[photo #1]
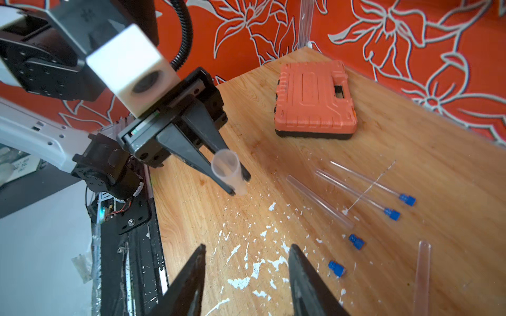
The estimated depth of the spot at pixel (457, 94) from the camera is 431 mm.
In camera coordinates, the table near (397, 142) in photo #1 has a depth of 422 mm.
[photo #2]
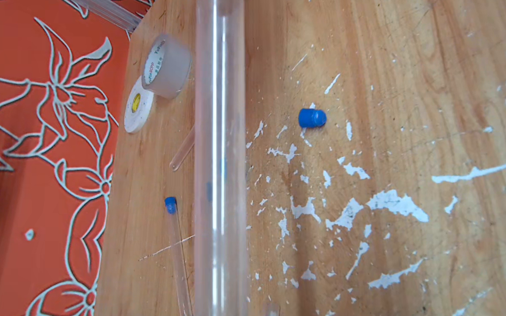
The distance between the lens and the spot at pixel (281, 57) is 319 mm.
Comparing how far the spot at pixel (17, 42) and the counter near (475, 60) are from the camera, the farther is the spot at pixel (17, 42).
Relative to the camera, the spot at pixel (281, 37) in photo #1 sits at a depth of 743 mm.
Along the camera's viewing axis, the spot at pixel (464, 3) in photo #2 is 204 mm out.
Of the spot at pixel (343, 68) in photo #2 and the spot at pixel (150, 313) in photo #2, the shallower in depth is the spot at pixel (343, 68) in photo #2.
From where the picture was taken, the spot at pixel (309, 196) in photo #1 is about 369 mm away.
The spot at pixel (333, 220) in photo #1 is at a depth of 340 mm.
